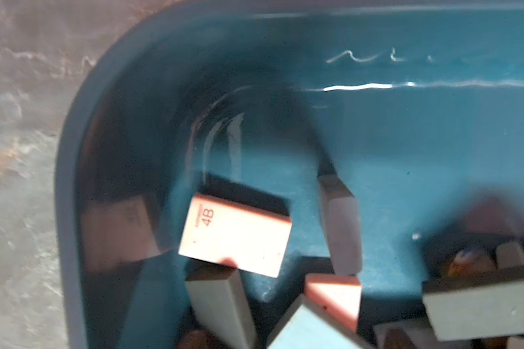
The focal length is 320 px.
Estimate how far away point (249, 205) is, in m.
0.148
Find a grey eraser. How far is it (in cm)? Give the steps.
Location: (495, 304)
Endpoints: (482, 273), (491, 337)
Span in pixels = sqrt((491 - 482)^2 + (337 - 273)^2) = 65 px
Real span ≈ 2.6 cm
Distance = focal length * real span / span in pixels = 320 * 2.6 / 65 = 12.8 cm
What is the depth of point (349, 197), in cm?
10.6
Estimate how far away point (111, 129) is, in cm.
8.9
